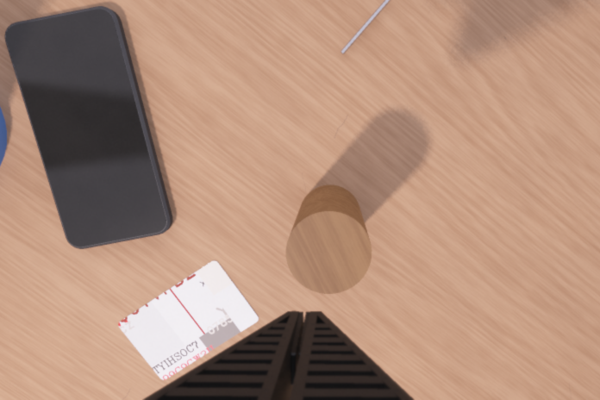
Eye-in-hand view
The gripper needs to line up with the driver bit; what side-to-side move does that take? -> 27 mm to the right.
On which side, left or right, of the fingers is the card? -> Left.
How far is point (x=524, y=266) laterally from where the fingertips are? -> 142 mm to the right.
Move the jaws to point at the cylinder: how far each way? -> 5 mm to the right, then 2 mm up.
State whether the phone appears left or right of the gripper. -> Left.
How far in front of the end effector tip, along its axis, is the card? -> ~165 mm.
